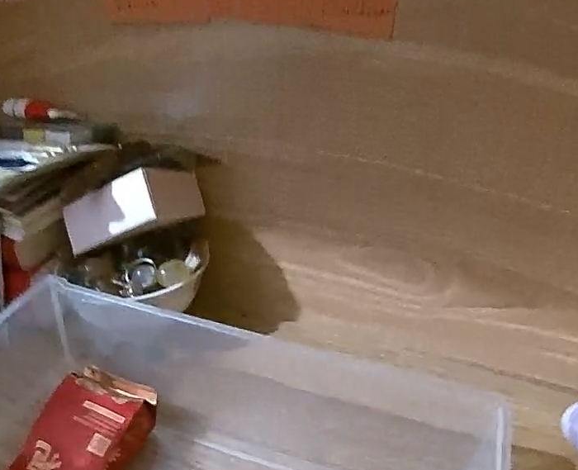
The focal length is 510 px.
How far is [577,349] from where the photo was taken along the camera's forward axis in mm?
309

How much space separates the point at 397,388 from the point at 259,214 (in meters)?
0.179

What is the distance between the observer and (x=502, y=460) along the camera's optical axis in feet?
0.578

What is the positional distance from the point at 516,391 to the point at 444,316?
75mm

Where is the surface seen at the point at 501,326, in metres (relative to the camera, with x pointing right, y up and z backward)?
(0.147, -0.059, -0.327)

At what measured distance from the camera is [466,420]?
21.5cm

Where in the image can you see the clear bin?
(485, 469)

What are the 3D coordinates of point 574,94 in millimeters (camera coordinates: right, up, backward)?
(161, 91, -258)

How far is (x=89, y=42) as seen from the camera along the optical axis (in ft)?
1.172

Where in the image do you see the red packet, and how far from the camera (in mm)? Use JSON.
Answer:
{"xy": [56, 469], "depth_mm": 222}

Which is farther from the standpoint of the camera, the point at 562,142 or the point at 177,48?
the point at 177,48

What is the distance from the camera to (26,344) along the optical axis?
25.6 cm

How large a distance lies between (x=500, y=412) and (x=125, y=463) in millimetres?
193

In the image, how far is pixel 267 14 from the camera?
0.308 metres

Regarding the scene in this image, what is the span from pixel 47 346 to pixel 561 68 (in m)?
0.338

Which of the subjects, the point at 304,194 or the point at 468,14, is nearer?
the point at 468,14

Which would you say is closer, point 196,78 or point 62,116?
point 196,78

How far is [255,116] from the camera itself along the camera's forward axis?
337 millimetres

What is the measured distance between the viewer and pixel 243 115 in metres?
0.340
